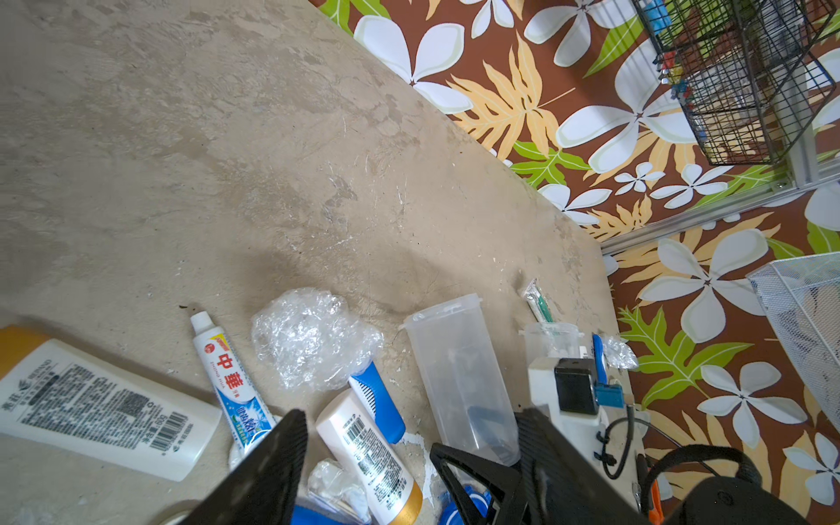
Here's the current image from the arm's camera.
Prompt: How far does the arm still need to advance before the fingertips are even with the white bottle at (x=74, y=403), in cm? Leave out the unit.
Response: 4.7

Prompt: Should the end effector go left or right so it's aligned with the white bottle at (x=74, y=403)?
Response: left

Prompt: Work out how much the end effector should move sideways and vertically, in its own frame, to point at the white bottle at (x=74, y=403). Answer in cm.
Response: 18.7 left / 4.9 down

